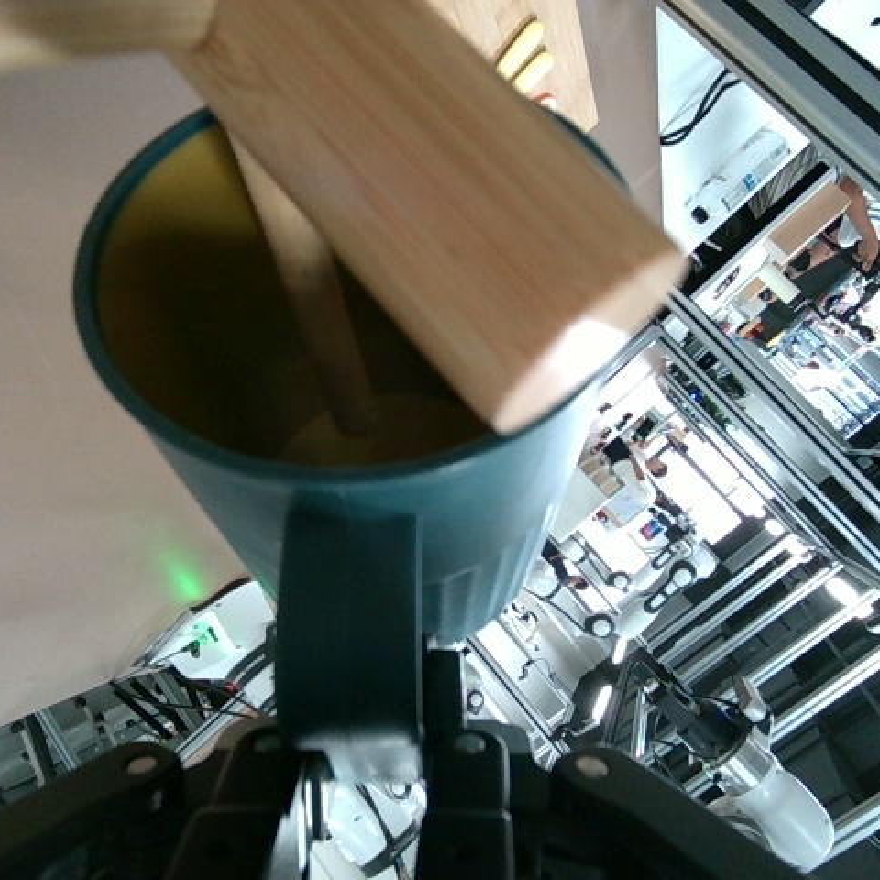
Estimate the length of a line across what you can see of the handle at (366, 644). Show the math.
Actual span ≈ 1.9 cm
Opposite edges: (277, 644), (420, 644)
Span in pixels = 420 - 277 = 143 px
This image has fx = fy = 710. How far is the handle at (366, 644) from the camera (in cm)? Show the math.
Depth = focal length × actual span / span in pixels = 710 × 1.9 / 143 = 9.4 cm
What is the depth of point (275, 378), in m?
0.16
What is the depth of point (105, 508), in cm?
68.1
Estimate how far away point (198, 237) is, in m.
0.13
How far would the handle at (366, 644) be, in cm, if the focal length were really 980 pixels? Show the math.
Depth = focal length × actual span / span in pixels = 980 × 1.9 / 143 = 13.0 cm
